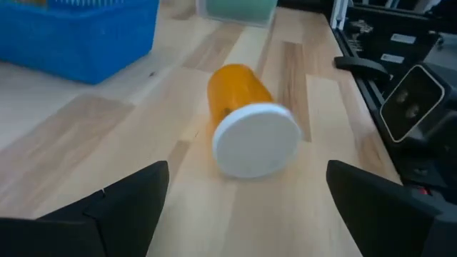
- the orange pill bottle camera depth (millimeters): 119
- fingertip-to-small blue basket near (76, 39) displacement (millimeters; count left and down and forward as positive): (114, -60, 70)
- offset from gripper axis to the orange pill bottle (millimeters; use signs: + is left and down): (-4, -14)
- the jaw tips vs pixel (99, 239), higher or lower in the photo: higher
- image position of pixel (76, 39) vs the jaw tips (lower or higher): higher
